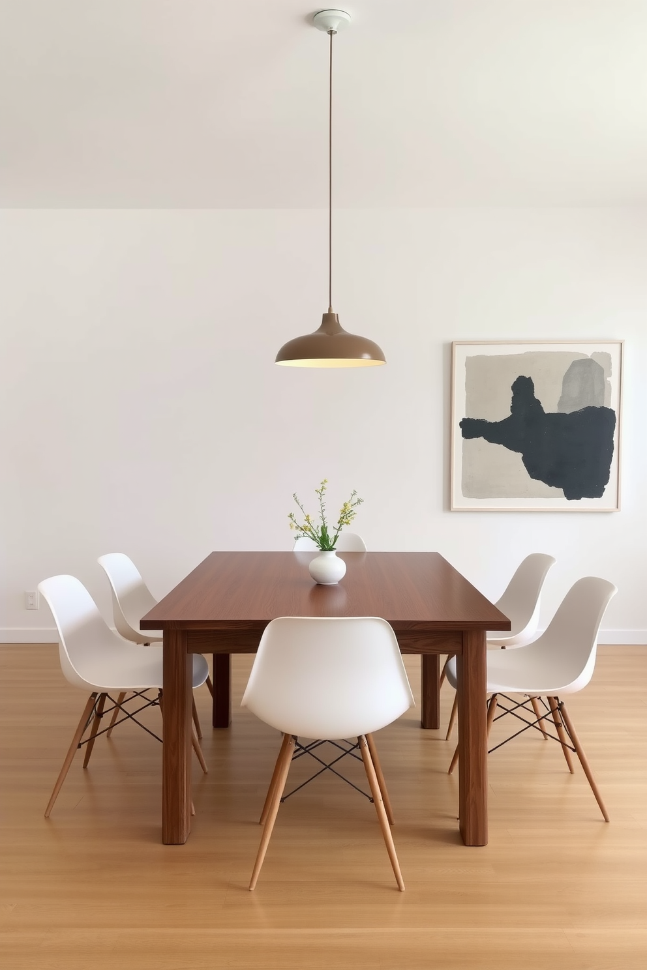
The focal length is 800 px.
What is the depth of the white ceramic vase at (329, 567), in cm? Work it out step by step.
Edges: (308, 567), (346, 567)
Actual size ~ 15.3 cm
Apparent size = 346 - 308 = 38 px
Distance = focal length * actual size / apparent size = 800 * 15.3 / 38 = 322.1 cm
